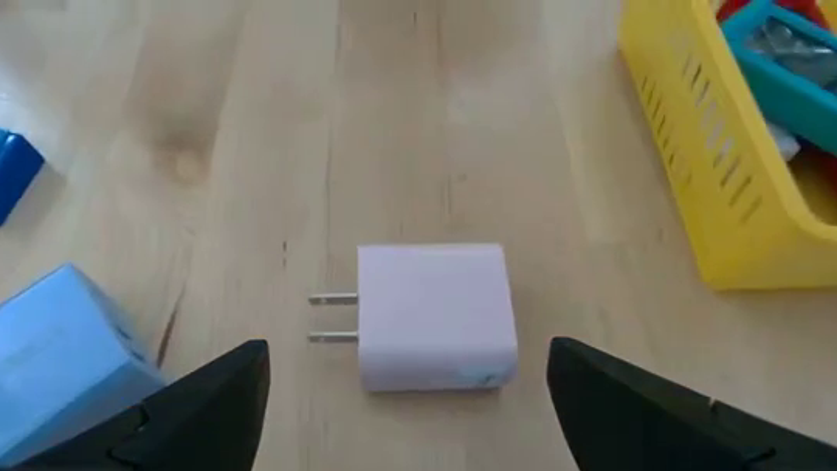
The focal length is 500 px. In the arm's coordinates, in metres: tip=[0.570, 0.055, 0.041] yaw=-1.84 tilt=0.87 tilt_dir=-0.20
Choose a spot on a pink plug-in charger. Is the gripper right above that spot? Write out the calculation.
Pink plug-in charger: at (434, 315)
Spot straight below the gripper: (413, 413)
Offset right in the picture ≈ 0.006 m
Offset up in the picture ≈ 0.019 m
Picture right, in the arm's axes = (cos(yaw), sin(yaw)) = (cos(-1.84), sin(-1.84)) = (-0.266, -0.964)
Picture up, in the arm's axes = (-sin(yaw), cos(yaw)) = (0.964, -0.266)
Move = offset right × picture right + offset up × picture up = 0.006 × (-0.266, -0.964) + 0.019 × (0.964, -0.266) = (0.017, -0.011) m
Goal = tip + move = (0.570, 0.055) + (0.017, -0.011) = (0.587, 0.044) m
Distance to move = √(0.017² + (-0.011)²) = 0.02025 m
Lined up (within 0.02 m)? 0.02025 ≥ 0.02, so no
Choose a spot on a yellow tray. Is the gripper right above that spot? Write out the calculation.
Yellow tray: at (718, 171)
Spot straight below the gripper: (413, 413)
Offset right in the picture ≈ 0.093 m
Offset up in the picture ≈ 0.063 m
Picture right, in the arm's axes = (cos(yaw), sin(yaw)) = (cos(-1.84), sin(-1.84)) = (-0.266, -0.964)
Picture up, in the arm's axes = (-sin(yaw), cos(yaw)) = (0.964, -0.266)
Move = offset right × picture right + offset up × picture up = 0.093 × (-0.266, -0.964) + 0.063 × (0.964, -0.266) = (0.036, -0.106) m
Goal = tip + move = (0.570, 0.055) + (0.036, -0.106) = (0.606, -0.051) m
Distance to move = √(0.036² + (-0.106)²) = 0.112 m
Lined up (within 0.02 m)? 0.112 ≥ 0.02, so no
